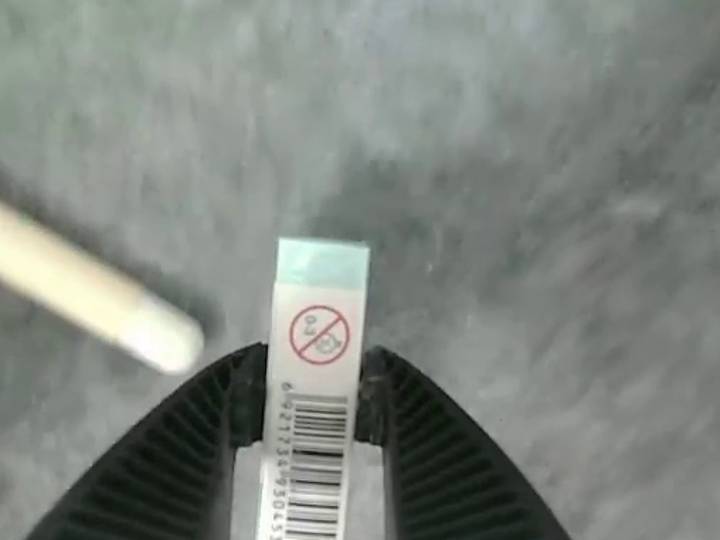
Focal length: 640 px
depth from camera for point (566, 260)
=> approx. 134 mm
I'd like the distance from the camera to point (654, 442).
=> approx. 151 mm
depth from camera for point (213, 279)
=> approx. 134 mm
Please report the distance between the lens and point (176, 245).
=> approx. 131 mm
